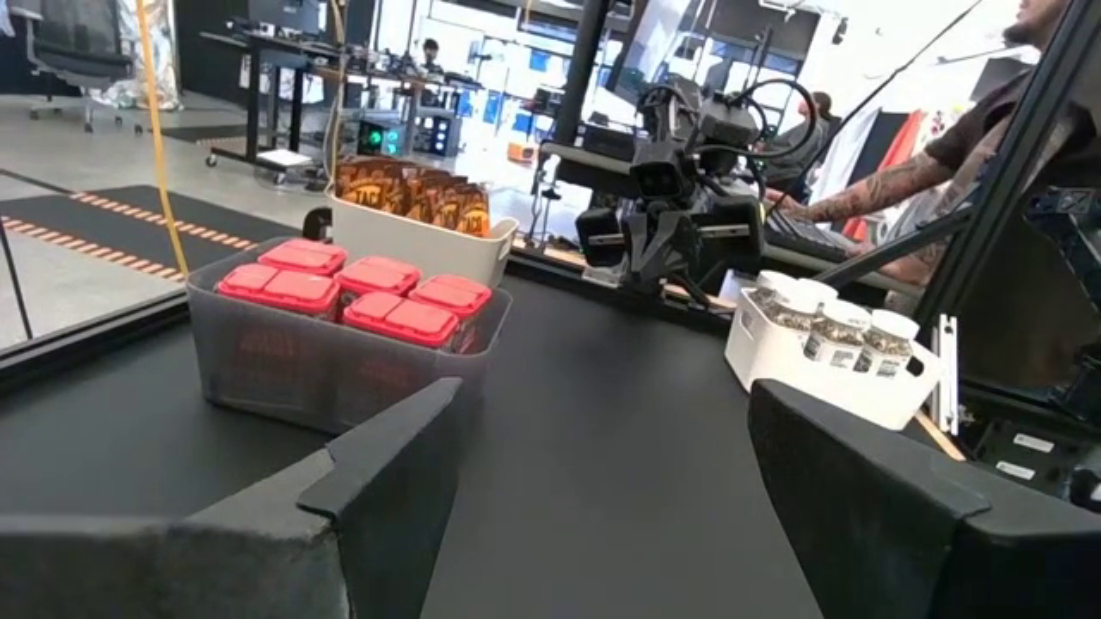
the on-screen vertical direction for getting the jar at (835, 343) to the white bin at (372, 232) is up
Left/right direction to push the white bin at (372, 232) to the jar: right.
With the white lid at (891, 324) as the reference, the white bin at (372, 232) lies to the left in the picture.
